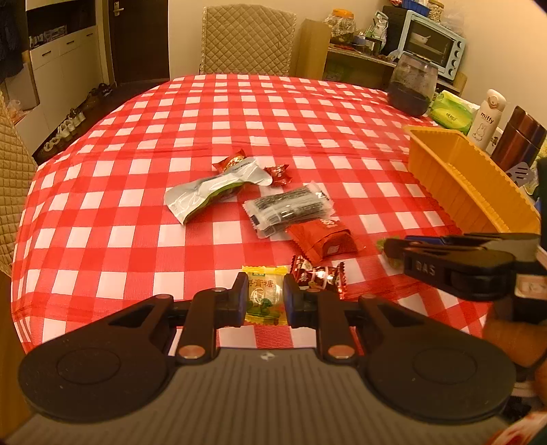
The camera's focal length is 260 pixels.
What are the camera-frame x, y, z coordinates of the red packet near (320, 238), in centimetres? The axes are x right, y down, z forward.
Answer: (4.7, 2.0, 22.3)
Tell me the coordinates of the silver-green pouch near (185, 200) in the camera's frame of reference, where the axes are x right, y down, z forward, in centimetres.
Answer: (-8.3, -1.6, 24.9)
